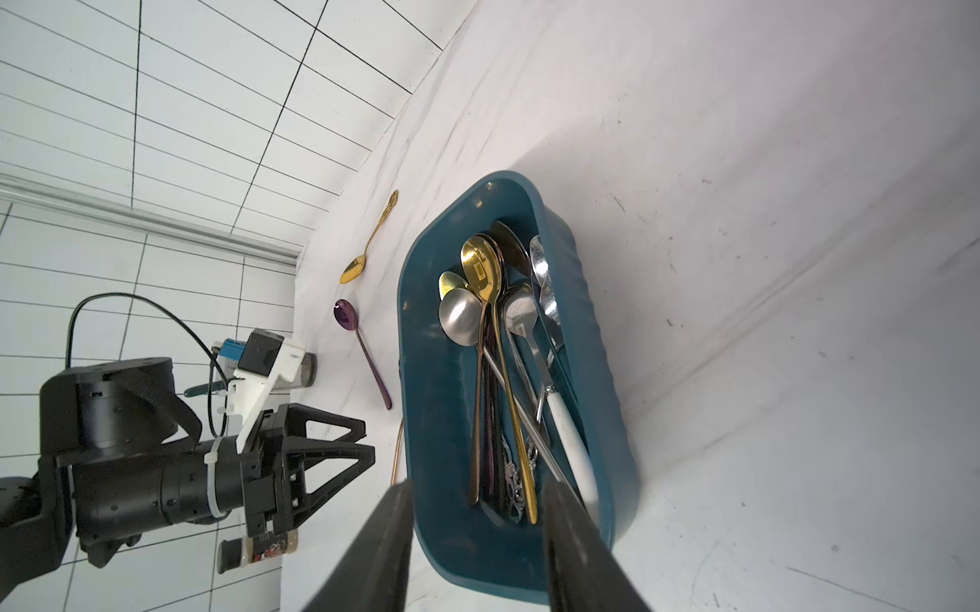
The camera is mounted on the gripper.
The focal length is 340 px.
- Find how much the dark teal storage box seen at (485, 553) is above or below the end effector axis, per the wrist camera.
A) down 165 mm B) up 165 mm
- A) down 165 mm
- Which way, and how far, should the hand shift sideways to be centered on the dark teal storage box seen at (485, 553)?
- Right 5 mm
- How far past the fingertips, in the pointing direction, is the long thin gold spoon seen at (478, 256)?
A) 824 mm B) 420 mm C) 214 mm D) 1617 mm
- C) 214 mm
